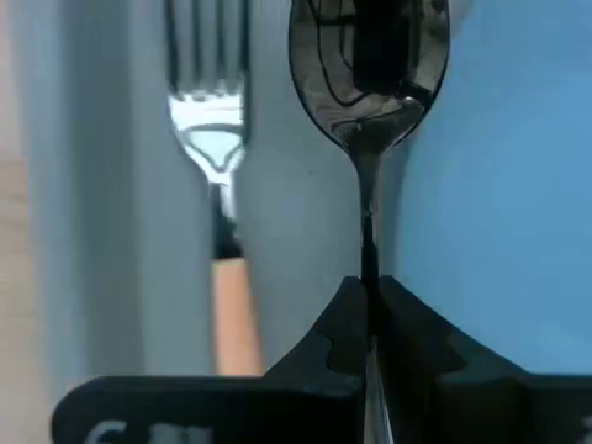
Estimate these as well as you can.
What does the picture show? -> It shows a black gripper with a metal spoon, beside a fork lying on a grey surface.
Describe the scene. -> A dark, shiny metal spoon is held upright in the frame by a black gripper. To its left, a fork with a light orange-brown handle lies on a grey surface. A smooth blue area fills the right side, and a strip of light brown shows at the far left.
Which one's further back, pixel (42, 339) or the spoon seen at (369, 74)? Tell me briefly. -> I'd go with pixel (42, 339).
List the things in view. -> A spoon, a fork, a black gripper, a grey surface and a smooth blue area.
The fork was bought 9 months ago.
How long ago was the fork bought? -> 9 months ago
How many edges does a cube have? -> Twelve edges
